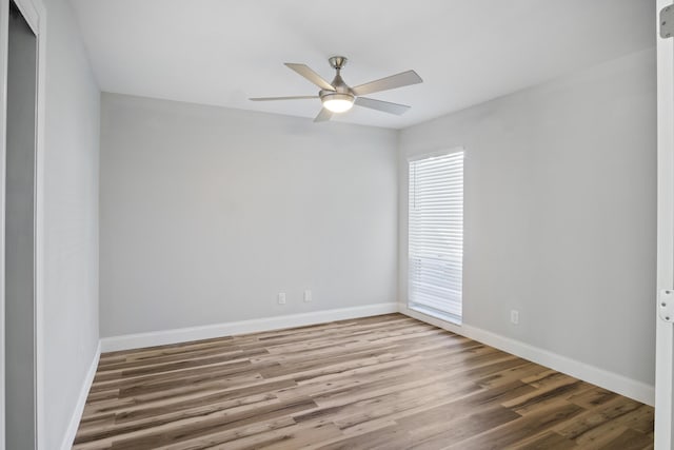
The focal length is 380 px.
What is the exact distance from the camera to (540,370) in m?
3.29

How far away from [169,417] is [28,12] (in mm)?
2340

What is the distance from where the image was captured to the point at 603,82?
295 centimetres

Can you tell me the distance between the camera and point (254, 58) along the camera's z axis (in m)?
2.91

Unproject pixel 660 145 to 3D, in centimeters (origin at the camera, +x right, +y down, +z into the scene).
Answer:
(106, -26, 125)

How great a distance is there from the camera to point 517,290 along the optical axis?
3656mm

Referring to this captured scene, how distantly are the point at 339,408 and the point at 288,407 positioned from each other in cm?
36

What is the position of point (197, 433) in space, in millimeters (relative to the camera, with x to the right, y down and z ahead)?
(-852, 1273, 2324)

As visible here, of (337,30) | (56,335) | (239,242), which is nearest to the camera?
(56,335)

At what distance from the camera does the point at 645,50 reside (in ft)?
8.80

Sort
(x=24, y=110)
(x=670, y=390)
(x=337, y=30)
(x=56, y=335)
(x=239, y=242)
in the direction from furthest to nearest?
(x=239, y=242) → (x=337, y=30) → (x=56, y=335) → (x=24, y=110) → (x=670, y=390)

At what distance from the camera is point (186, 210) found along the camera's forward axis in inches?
160

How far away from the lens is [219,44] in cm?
269

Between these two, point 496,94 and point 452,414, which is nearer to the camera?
point 452,414

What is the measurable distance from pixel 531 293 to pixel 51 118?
377 centimetres

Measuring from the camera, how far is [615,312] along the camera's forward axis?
289cm

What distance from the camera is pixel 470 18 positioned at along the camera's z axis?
233 cm

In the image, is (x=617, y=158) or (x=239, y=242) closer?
(x=617, y=158)

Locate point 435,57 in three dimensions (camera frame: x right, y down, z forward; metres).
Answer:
(0.75, -1.27, 2.89)

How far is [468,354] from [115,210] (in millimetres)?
3729

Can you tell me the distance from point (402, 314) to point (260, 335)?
200 cm

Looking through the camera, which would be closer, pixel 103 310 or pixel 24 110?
pixel 24 110

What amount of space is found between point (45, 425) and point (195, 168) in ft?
9.26
